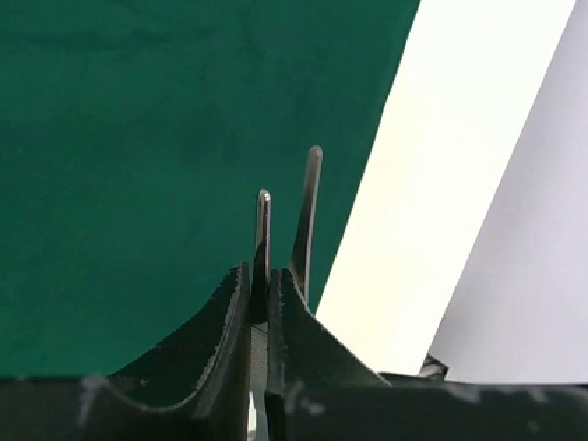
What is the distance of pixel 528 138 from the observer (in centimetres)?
82.6

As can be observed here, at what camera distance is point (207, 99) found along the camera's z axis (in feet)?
1.174

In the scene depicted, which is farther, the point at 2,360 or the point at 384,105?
the point at 384,105

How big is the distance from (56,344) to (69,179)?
11.2 centimetres

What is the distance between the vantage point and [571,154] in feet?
2.581

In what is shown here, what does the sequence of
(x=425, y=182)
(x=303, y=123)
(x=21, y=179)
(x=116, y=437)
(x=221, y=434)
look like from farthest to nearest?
1. (x=425, y=182)
2. (x=303, y=123)
3. (x=21, y=179)
4. (x=221, y=434)
5. (x=116, y=437)

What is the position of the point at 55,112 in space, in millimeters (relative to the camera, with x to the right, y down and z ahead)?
(-128, -58, 291)

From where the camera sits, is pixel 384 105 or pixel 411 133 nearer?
pixel 384 105

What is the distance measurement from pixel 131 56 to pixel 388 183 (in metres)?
0.322

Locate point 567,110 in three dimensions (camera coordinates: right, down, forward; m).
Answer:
(0.395, -0.158, 0.791)

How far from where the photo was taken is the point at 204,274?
42.0 centimetres

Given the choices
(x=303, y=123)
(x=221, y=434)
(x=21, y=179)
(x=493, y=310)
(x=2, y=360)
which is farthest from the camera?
(x=493, y=310)

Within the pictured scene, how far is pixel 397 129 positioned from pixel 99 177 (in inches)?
12.20

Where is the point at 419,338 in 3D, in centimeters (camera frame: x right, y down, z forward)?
(18.0, 16.9, 79.1)

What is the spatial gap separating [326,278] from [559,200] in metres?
0.442

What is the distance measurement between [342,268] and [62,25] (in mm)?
367

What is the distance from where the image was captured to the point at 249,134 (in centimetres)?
39.6

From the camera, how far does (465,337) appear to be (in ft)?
2.893

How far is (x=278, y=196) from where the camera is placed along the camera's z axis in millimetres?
445

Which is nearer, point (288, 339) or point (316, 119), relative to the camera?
point (288, 339)

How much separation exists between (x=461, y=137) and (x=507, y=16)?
0.141 m

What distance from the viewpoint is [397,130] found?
1.766ft

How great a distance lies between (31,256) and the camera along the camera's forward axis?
31.4 centimetres
